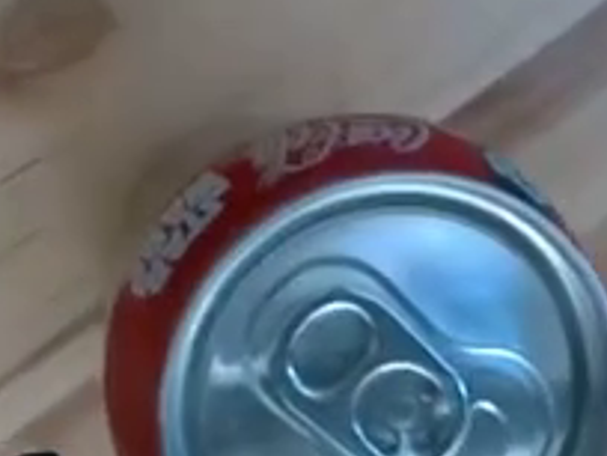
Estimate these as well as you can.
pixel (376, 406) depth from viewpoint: 14 cm.
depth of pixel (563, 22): 24 cm.
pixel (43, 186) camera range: 22 cm.
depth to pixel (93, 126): 22 cm.
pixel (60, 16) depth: 21 cm.
